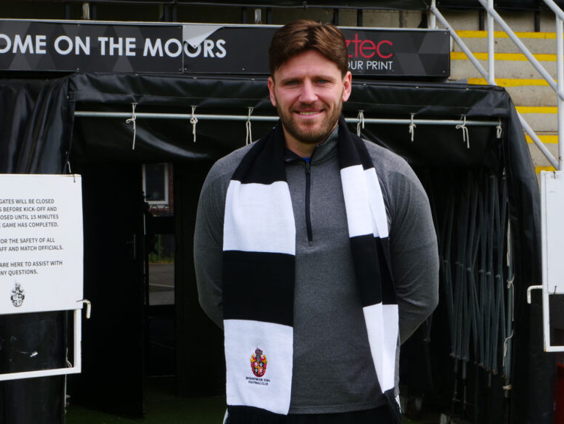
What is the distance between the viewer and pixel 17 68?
222 inches

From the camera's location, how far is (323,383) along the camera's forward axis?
194 centimetres

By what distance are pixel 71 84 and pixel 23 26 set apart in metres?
1.38

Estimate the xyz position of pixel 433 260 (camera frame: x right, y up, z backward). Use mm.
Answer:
(388, -124, -2092)

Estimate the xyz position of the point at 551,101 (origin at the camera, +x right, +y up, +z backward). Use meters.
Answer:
(2.26, 0.92, -6.89)

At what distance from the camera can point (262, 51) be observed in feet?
19.7

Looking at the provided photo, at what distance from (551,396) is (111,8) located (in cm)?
482

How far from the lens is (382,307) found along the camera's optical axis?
199 cm

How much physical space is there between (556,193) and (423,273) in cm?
300

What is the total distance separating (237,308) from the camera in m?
2.04

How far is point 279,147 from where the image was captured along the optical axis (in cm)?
206

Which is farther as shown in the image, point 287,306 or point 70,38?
point 70,38

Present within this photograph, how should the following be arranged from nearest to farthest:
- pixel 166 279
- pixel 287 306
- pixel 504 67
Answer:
1. pixel 287 306
2. pixel 504 67
3. pixel 166 279

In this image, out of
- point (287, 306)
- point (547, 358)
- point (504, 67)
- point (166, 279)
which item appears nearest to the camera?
point (287, 306)

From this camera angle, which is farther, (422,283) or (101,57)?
(101,57)

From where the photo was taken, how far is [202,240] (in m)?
2.16

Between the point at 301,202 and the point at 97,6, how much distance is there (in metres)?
5.81

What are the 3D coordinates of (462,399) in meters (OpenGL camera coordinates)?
(1.42, -1.48, -6.46)

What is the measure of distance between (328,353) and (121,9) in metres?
5.90

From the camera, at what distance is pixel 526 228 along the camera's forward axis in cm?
516

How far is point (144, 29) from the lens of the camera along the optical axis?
577cm

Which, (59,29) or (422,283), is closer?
(422,283)

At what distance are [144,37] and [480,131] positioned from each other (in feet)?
7.95
